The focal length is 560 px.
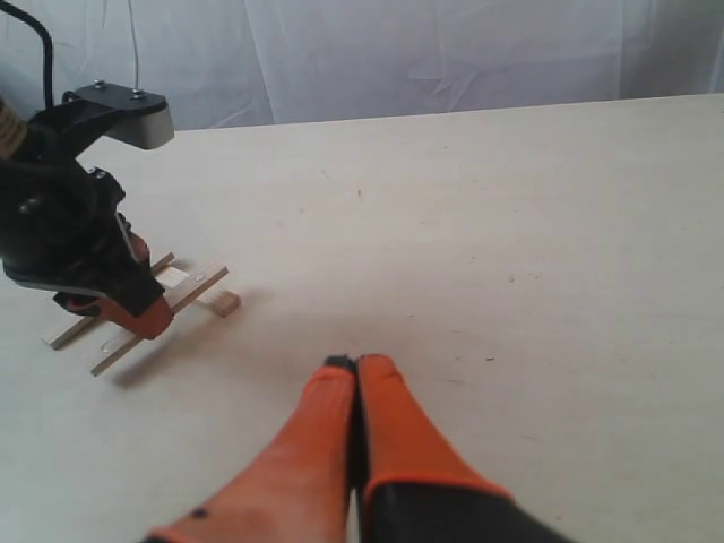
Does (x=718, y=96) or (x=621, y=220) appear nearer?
(x=621, y=220)

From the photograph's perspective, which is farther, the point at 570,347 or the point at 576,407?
the point at 570,347

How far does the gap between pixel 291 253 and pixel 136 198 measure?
0.691ft

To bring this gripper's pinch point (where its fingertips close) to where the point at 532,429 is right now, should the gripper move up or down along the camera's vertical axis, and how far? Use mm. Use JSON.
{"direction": "down", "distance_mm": 66}

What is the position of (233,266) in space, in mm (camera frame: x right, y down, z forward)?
(-104, 15, 456)

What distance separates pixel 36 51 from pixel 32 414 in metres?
0.642

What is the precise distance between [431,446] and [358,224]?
16.07 inches

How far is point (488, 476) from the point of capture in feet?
0.934

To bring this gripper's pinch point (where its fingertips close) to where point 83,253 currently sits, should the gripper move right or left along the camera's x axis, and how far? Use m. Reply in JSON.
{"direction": "left", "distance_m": 0.146}

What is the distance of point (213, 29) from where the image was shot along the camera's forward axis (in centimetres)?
75.1

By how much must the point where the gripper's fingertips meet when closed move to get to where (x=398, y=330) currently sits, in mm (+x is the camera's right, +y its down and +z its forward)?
(26, 24, 255)

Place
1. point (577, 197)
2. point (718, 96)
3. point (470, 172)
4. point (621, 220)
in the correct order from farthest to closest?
1. point (718, 96)
2. point (470, 172)
3. point (577, 197)
4. point (621, 220)

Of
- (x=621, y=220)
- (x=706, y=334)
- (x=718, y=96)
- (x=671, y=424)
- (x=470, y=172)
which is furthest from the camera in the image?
(x=718, y=96)

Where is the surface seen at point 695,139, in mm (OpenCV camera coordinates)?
(321, -104, 540)

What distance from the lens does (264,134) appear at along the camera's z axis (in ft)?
2.191

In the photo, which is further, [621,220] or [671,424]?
[621,220]

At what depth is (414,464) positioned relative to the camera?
7.7 centimetres

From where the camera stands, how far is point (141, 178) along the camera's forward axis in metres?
0.606

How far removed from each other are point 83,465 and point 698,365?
14.00 inches

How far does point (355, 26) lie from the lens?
72.2cm

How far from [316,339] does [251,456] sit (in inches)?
3.58

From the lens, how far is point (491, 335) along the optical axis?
36.2 centimetres

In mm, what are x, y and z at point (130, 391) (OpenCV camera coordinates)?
(-146, 92, 358)

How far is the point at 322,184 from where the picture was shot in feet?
1.811

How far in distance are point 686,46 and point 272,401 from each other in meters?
0.670

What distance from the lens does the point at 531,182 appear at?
510 millimetres

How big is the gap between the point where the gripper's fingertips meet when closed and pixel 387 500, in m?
0.052
